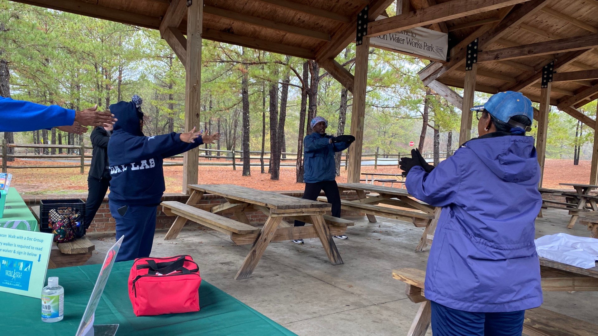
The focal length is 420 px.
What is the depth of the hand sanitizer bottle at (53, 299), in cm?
149.7
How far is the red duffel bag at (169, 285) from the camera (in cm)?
169.8
